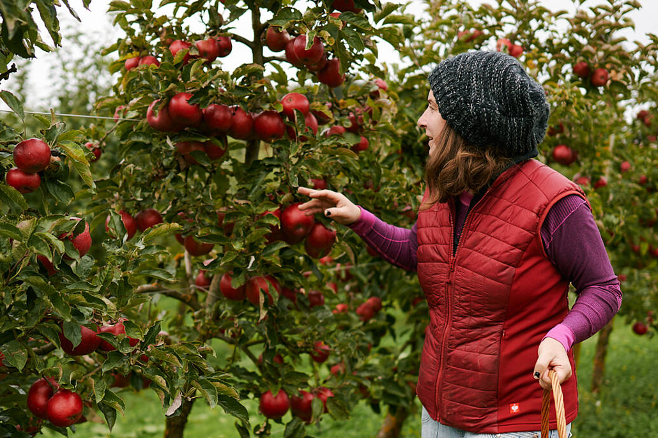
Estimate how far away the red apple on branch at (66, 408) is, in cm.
177.0
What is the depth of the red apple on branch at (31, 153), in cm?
175.6
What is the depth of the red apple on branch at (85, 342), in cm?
182.2
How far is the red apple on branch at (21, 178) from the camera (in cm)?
178.4
